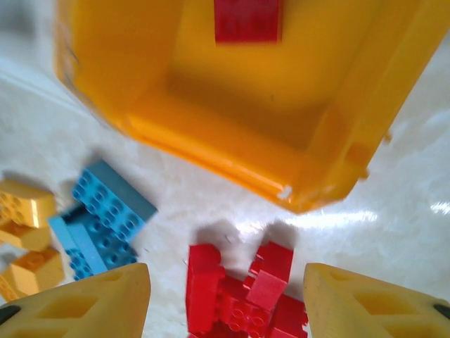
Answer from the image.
the orange bin at column 288, row 117 alignment move from the tool axis	1.5 in right; 1.2 in up
the blue lego at column 110, row 198 approach depth from the gripper tips	4.5 in
end effector advance needed to reach the orange bin at column 288, row 117	3.6 in
the blue lego at column 110, row 198 left/right from fingers	3.5 in left
